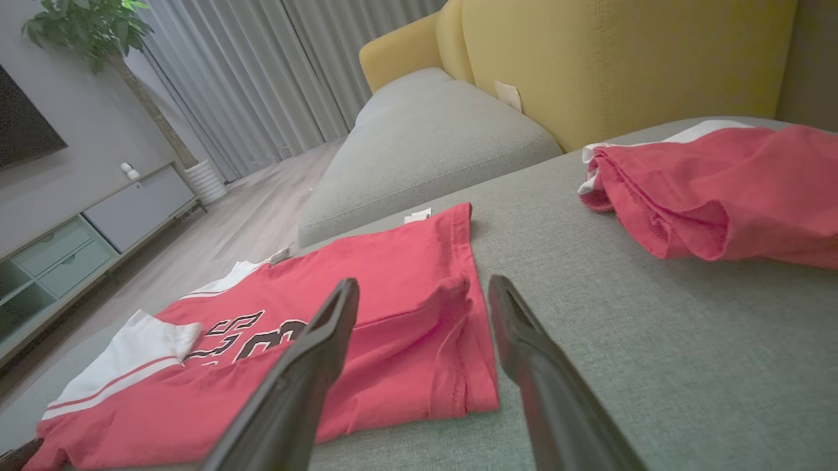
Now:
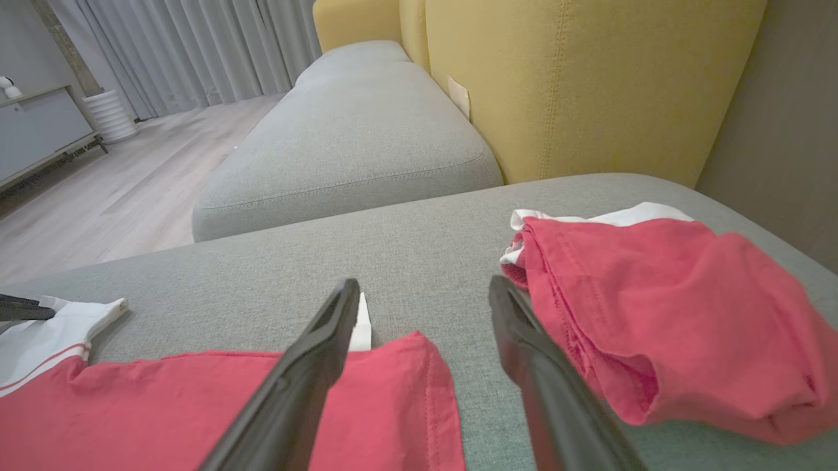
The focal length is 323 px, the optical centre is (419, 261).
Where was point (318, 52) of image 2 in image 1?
[368, 94]
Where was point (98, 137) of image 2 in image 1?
[199, 201]
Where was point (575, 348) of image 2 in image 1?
[656, 224]
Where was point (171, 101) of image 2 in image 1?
[251, 162]
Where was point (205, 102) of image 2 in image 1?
[279, 157]
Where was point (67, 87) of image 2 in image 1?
[172, 163]
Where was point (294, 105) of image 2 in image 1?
[362, 136]
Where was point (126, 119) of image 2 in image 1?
[218, 182]
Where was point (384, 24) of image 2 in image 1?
[424, 56]
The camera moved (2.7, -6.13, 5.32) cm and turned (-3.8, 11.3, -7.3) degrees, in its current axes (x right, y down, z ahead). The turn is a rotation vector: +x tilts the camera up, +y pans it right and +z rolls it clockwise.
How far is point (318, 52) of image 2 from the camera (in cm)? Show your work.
In image 1: (368, 94)
Lens distortion: small
With the camera's turn undone = (368, 94) rotated by (3.8, -11.3, 7.3) degrees = (322, 47)
Shift in y = 47 - 52 = -5 px, too small to triangulate
Estimated depth ≈ 307.3 cm
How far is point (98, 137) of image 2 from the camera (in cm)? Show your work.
In image 1: (199, 201)
Lens distortion: too large to triangulate
Estimated depth ≈ 231.1 cm
